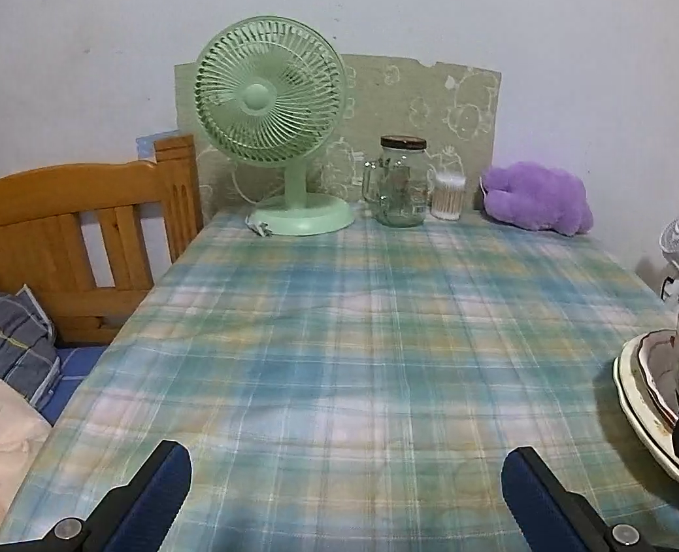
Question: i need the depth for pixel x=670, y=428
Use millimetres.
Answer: 196 millimetres.

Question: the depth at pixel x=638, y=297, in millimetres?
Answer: 462 millimetres.

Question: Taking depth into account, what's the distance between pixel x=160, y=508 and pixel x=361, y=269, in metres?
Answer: 0.427 metres.

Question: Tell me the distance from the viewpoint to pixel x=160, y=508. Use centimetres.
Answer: 7.9 centimetres.

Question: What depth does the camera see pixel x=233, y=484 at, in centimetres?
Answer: 22.1 centimetres.

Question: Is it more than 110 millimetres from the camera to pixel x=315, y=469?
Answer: Yes.

